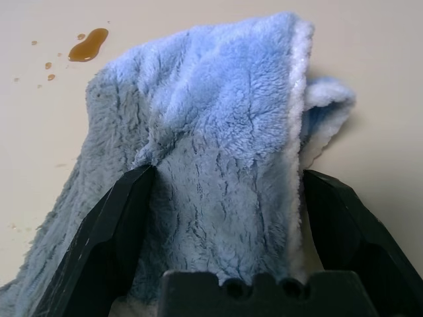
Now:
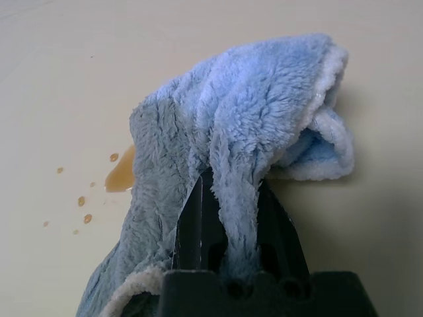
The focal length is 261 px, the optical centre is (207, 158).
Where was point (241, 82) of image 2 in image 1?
moved
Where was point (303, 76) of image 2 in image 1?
moved
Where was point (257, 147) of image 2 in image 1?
moved
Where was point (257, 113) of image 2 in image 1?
moved
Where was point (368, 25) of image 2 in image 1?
out of view
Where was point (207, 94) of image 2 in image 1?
moved
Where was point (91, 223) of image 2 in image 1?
[55, 79]
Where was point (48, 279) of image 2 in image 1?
[16, 113]
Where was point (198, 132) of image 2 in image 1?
moved
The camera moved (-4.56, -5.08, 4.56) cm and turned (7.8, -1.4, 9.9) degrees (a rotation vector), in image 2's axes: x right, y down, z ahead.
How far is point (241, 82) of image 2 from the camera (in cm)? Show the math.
Match in image 1: it moved, so can't triangulate
Estimated depth ≈ 9.6 cm
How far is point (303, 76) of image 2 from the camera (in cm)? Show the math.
Match in image 1: it moved, so can't triangulate
Estimated depth ≈ 9.1 cm
